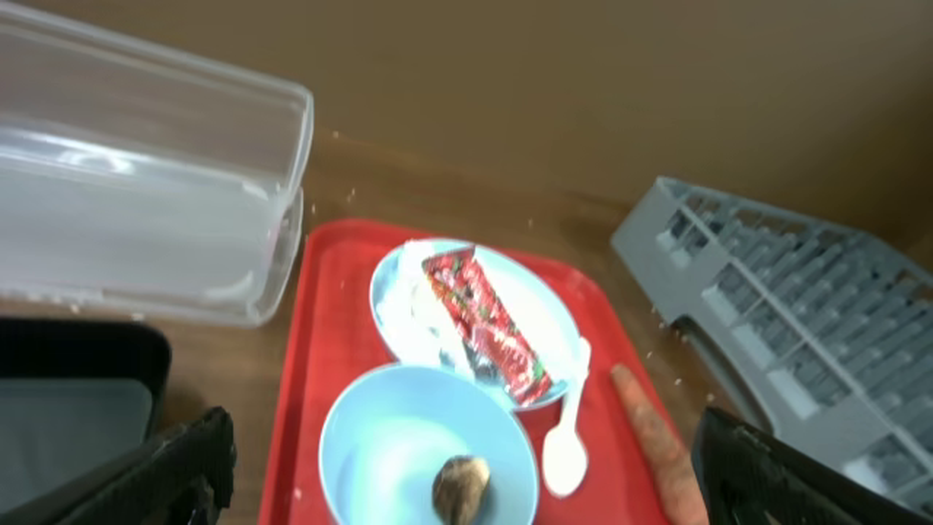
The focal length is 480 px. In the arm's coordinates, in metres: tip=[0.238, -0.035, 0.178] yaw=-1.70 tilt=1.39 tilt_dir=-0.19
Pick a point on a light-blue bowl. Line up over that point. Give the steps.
Light-blue bowl: pixel (413, 416)
Where the gripper would land: below the image
Gap right in the image ≈ 0.030 m
Gap up in the image ≈ 0.129 m
Image right, in the arm's axes = (cos(yaw), sin(yaw)) = (cos(-1.70), sin(-1.70)) = (-0.129, -0.992)
Image up, in the arm's axes = (-sin(yaw), cos(yaw)) = (0.992, -0.129)
Move = gap right · image right + gap up · image up = 0.030 · (-0.129, -0.992) + 0.129 · (0.992, -0.129) = (0.124, -0.046) m
Target = tip + move = (0.238, -0.035) + (0.124, -0.046) = (0.362, -0.081) m
Length of the move = √(0.124² + (-0.046)²) = 0.132 m
Already lined up (within 0.02 m)? 0.132 ≥ 0.02, so no
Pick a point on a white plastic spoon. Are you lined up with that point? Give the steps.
White plastic spoon: pixel (564, 461)
Where the gripper would land: below the image
Gap right in the image ≈ 0.139 m
Gap up in the image ≈ 0.122 m
Image right, in the arm's axes = (cos(yaw), sin(yaw)) = (cos(-1.70), sin(-1.70)) = (-0.129, -0.992)
Image up, in the arm's axes = (-sin(yaw), cos(yaw)) = (0.992, -0.129)
Move = gap right · image right + gap up · image up = 0.139 · (-0.129, -0.992) + 0.122 · (0.992, -0.129) = (0.103, -0.154) m
Target = tip + move = (0.238, -0.035) + (0.103, -0.154) = (0.341, -0.189) m
Length of the move = √(0.103² + (-0.154)²) = 0.185 m
Lined up (within 0.02 m)? 0.185 ≥ 0.02, so no
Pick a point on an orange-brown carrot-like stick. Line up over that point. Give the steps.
Orange-brown carrot-like stick: pixel (662, 446)
Where the gripper would land: below the image
Gap right in the image ≈ 0.216 m
Gap up in the image ≈ 0.142 m
Image right, in the arm's axes = (cos(yaw), sin(yaw)) = (cos(-1.70), sin(-1.70)) = (-0.129, -0.992)
Image up, in the arm's axes = (-sin(yaw), cos(yaw)) = (0.992, -0.129)
Move = gap right · image right + gap up · image up = 0.216 · (-0.129, -0.992) + 0.142 · (0.992, -0.129) = (0.113, -0.233) m
Target = tip + move = (0.238, -0.035) + (0.113, -0.233) = (0.351, -0.268) m
Length of the move = √(0.113² + (-0.233)²) = 0.259 m
Already lined up (within 0.02 m)? 0.259 ≥ 0.02, so no
